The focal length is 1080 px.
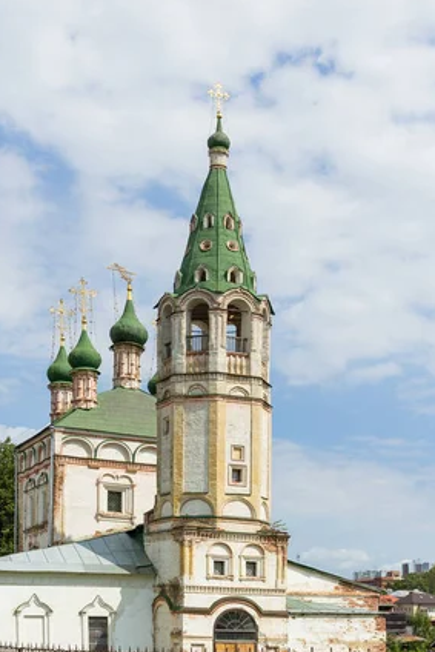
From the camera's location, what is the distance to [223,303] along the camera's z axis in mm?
35002

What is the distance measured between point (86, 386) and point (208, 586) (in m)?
16.7

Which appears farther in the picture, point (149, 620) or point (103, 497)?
point (103, 497)

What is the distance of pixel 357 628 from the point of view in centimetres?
3558

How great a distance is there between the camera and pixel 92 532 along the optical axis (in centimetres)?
4319

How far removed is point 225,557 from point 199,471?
2.79m

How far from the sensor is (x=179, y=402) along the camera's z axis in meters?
34.5

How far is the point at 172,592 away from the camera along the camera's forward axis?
109 ft

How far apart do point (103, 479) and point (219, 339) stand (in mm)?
11869

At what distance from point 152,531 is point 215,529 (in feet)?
8.67

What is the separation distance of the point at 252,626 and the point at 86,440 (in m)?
13.4

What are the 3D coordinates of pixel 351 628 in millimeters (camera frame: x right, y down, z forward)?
(4395, 9930, 35445)

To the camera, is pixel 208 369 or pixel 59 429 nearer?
pixel 208 369

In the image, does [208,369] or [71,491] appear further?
[71,491]

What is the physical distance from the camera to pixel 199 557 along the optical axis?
33.0 m

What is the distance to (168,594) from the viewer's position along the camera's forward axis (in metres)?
33.5

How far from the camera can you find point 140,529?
37.1 m

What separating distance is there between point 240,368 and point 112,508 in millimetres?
12149

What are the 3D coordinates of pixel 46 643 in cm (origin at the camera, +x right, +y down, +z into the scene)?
(-517, 962, 3242)

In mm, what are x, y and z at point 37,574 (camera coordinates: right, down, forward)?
(-5571, 7693, 33185)

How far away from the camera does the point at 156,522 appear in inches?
1368
